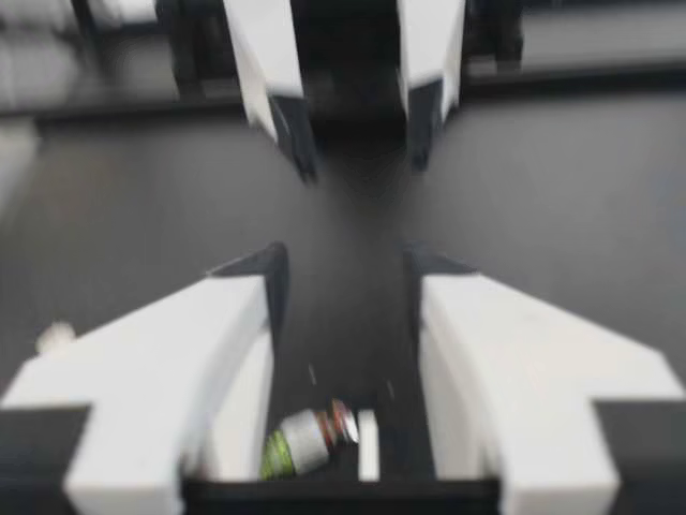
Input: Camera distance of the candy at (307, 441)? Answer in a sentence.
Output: It's roughly 39.0 cm from the lens.
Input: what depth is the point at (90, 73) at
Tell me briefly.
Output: Roughly 73.5 cm.
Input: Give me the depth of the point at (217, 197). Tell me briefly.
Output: Roughly 55.9 cm.
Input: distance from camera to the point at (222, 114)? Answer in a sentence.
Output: The depth is 64.9 cm.
